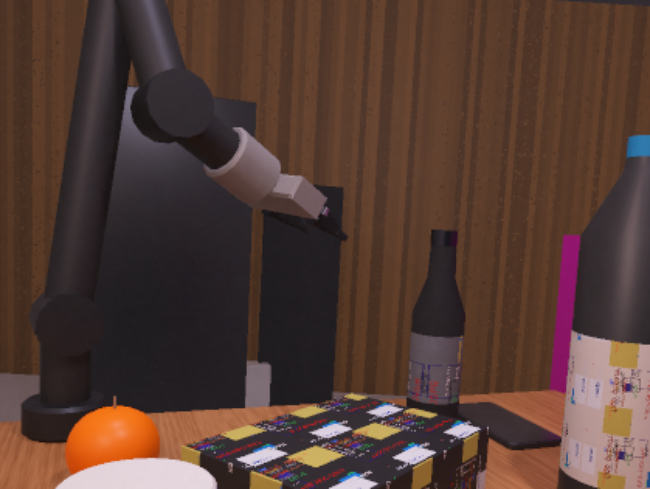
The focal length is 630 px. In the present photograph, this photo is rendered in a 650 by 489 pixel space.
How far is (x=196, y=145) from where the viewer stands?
636 mm

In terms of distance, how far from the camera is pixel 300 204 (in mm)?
683

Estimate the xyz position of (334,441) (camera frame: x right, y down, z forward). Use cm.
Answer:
(0.7, 15.7, 49.0)

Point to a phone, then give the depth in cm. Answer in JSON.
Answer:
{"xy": [508, 427], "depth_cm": 70.0}

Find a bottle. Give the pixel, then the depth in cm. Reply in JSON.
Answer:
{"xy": [438, 332], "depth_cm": 67.2}

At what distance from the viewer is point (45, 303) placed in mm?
627

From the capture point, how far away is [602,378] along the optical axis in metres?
0.456

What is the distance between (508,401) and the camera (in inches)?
33.27

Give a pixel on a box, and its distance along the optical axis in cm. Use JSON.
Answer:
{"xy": [340, 483], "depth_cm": 40.8}

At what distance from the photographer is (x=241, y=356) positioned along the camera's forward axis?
2255 millimetres

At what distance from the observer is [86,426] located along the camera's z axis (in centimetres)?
50.6

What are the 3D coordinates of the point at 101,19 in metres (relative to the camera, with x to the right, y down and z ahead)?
(-0.215, -0.216, 0.648)

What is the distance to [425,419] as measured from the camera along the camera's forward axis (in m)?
0.556
